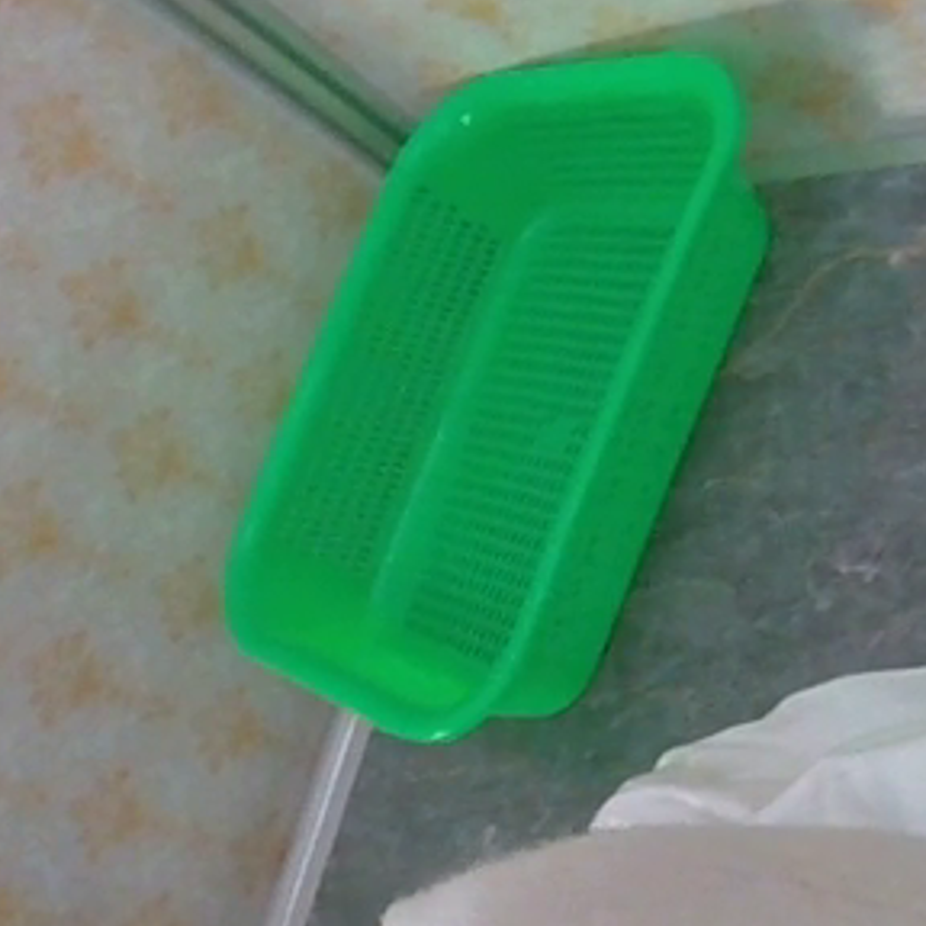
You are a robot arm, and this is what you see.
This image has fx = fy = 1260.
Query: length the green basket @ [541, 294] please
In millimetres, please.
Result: Maybe 371 millimetres.
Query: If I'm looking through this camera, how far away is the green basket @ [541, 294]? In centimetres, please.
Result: About 79.2 centimetres from the camera.
